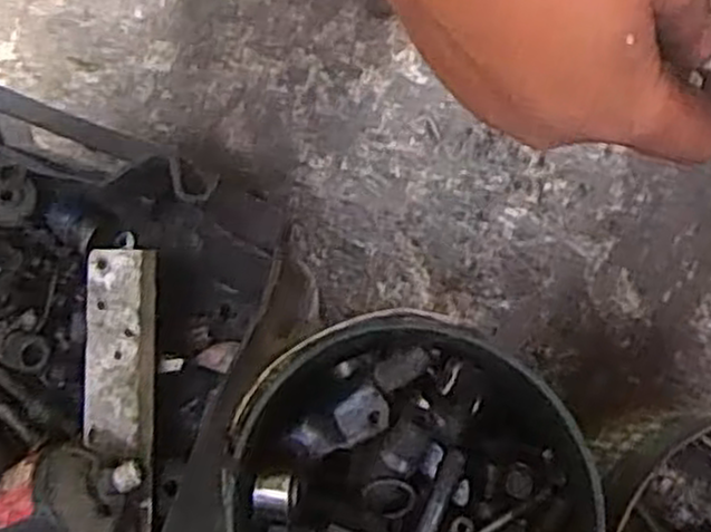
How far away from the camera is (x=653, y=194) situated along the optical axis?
0.63 metres

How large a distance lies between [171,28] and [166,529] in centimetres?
36.4

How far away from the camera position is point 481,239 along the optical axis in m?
0.63

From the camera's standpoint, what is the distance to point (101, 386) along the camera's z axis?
22.87 inches

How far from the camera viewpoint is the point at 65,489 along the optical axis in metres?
0.52

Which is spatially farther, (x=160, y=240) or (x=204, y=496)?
(x=160, y=240)

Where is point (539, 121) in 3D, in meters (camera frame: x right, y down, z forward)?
(0.058, -0.046, 0.275)

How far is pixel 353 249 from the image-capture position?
0.63m

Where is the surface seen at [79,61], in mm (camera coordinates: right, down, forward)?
(-207, -154, 658)

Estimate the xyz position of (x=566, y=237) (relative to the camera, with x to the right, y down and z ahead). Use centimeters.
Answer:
(15.2, -2.1, 62.8)

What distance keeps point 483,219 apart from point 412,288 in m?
0.07

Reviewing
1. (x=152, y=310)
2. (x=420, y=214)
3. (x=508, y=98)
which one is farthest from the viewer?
(x=420, y=214)

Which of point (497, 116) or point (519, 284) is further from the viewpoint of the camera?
point (519, 284)

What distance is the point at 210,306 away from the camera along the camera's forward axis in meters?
0.61

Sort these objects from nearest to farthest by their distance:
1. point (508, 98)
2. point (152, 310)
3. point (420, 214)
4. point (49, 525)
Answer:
point (508, 98), point (49, 525), point (152, 310), point (420, 214)

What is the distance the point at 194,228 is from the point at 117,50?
15.8 cm

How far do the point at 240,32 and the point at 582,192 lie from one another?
28.2cm

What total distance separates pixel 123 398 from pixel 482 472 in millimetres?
242

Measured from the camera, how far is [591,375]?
2.007 feet

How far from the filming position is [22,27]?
66.3 centimetres

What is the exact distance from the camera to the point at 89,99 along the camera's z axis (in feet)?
2.14

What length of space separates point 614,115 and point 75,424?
1.443 feet

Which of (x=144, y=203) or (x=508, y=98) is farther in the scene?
(x=144, y=203)
